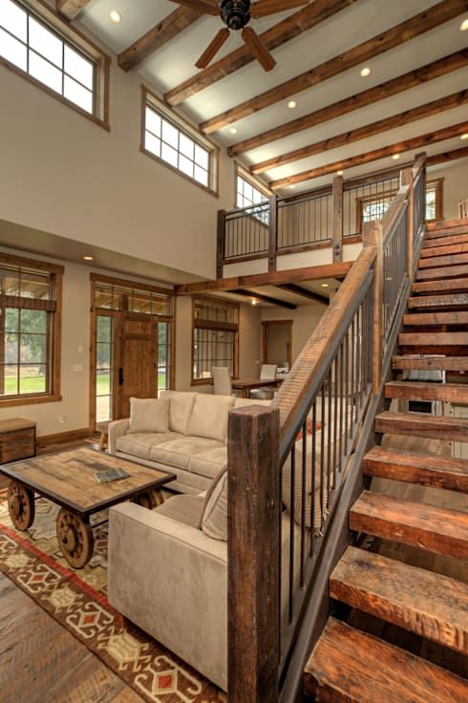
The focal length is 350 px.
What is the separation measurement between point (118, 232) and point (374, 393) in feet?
13.5

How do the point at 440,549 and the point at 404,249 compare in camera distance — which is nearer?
the point at 440,549

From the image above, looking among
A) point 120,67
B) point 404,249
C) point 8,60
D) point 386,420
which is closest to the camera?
point 386,420

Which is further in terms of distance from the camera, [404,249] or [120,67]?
[120,67]

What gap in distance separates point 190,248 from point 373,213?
4530 millimetres

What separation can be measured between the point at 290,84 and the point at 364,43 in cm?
110

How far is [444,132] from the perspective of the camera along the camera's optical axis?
597 centimetres

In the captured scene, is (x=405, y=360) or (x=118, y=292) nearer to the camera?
(x=405, y=360)

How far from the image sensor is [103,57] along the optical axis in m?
4.60

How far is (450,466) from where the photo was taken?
1.51 metres

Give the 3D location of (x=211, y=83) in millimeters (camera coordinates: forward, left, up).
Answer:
(5008, 323, 3857)

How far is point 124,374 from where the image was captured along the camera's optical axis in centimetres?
602

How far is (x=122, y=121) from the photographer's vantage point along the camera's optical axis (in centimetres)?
482

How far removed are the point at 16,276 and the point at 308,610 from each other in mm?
5140

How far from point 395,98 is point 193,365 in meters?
5.89

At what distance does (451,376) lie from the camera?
4699 millimetres

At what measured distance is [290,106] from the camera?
19.1 ft

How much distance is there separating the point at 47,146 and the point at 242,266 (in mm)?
3387

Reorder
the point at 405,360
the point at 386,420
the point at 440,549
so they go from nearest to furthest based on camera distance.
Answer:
1. the point at 440,549
2. the point at 386,420
3. the point at 405,360

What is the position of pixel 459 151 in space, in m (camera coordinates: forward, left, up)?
(6.62, -4.30, 3.81)

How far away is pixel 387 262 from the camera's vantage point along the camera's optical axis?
2.13 meters

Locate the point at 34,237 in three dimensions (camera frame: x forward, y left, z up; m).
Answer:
(4.15, 2.38, 1.36)

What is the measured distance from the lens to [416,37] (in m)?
4.45
